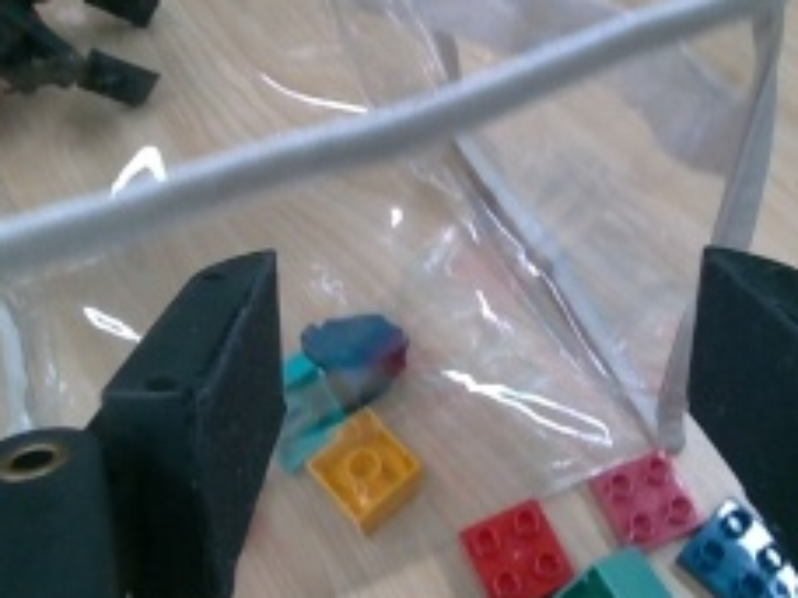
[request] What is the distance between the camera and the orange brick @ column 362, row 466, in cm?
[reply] The camera is 28.6cm from the orange brick @ column 362, row 466.
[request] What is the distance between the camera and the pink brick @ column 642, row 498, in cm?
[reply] The camera is 28.5cm from the pink brick @ column 642, row 498.
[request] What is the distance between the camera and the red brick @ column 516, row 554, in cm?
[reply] The camera is 26.7cm from the red brick @ column 516, row 554.
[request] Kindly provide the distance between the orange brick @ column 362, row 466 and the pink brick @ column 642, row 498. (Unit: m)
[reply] Around 0.106m.
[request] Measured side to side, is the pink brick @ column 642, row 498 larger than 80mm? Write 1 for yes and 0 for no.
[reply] 0
